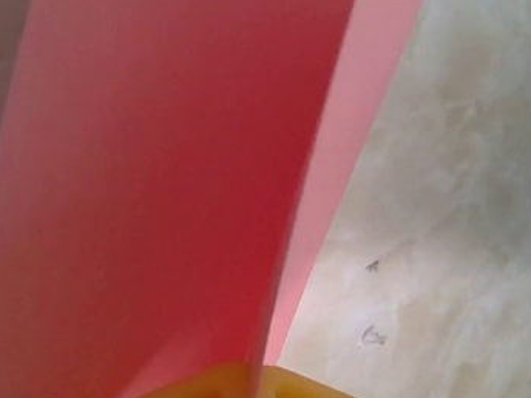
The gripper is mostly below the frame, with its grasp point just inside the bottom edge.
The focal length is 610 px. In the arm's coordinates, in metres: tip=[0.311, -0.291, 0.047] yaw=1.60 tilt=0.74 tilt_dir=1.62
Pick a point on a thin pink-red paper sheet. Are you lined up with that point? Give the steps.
Thin pink-red paper sheet: pixel (162, 184)
Spot straight below the gripper: (125, 291)
Gap right in the picture ≈ 0.010 m
Gap up in the picture ≈ 0.021 m
Picture right, in the arm's axes = (cos(yaw), sin(yaw)) = (cos(1.60), sin(1.60)) = (-0.029, 1.000)
Picture up, in the arm's axes = (-sin(yaw), cos(yaw)) = (-1.000, -0.029)
Move = gap right × picture right + gap up × picture up = 0.010 × (-0.029, 1.000) + 0.021 × (-1.000, -0.029) = (-0.021, 0.009) m
New position = tip + move = (0.311, -0.291) + (-0.021, 0.009) = (0.290, -0.282) m
Length of the move = √((-0.021)² + 0.009²) = 0.023 m
Lined up (within 0.02 m)? 0.023 ≥ 0.02, so no
